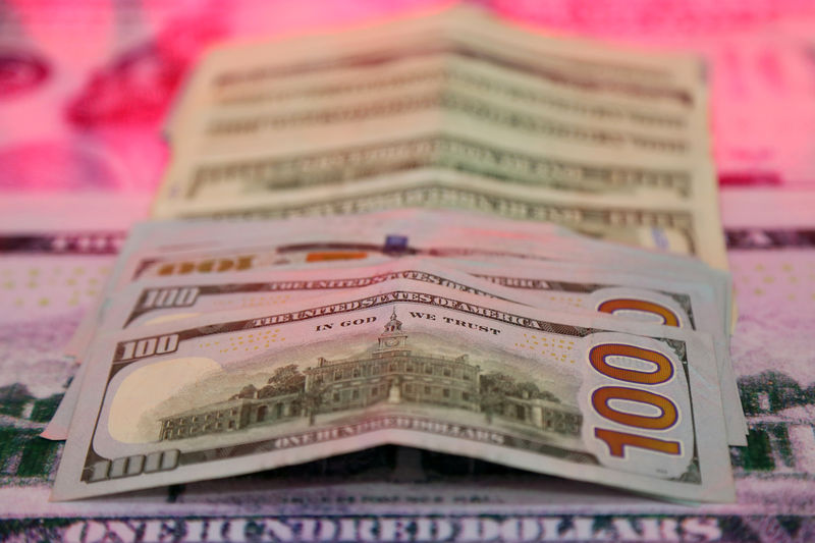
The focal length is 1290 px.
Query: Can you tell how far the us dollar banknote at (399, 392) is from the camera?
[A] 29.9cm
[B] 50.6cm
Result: A
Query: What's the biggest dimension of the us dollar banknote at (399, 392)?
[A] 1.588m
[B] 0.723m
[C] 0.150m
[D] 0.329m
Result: C
